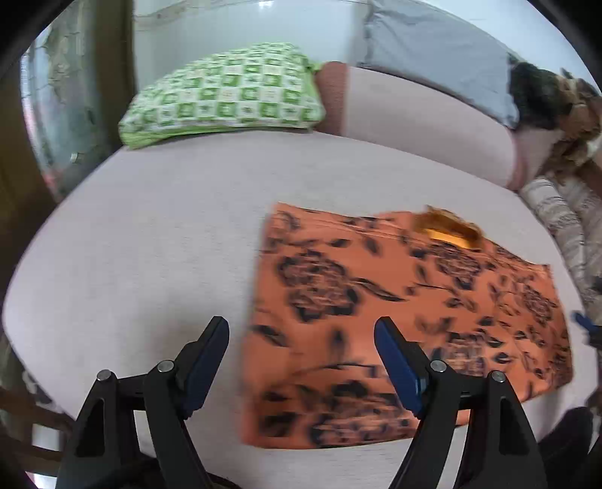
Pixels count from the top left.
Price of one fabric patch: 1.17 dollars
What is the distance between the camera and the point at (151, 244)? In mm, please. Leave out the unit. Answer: 252
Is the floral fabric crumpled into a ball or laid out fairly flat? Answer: It is laid out fairly flat.
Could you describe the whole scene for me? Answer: A pale, rounded seat fills most of the view, with an orange fabric item with dark flowers lying on it. Behind it are a green and white patterned cushion, a bluish-grey cushion or cloth and a pale bolster with reddish-brown ends. Two dark gripper fingers reach in from the bottom edge.
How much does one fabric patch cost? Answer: One fabric patch costs 1.17 dollars.
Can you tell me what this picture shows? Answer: A two-fingered gripper reaches over a pale rounded seat where an orange cloth with a dark floral pattern lies, with cushions behind it.
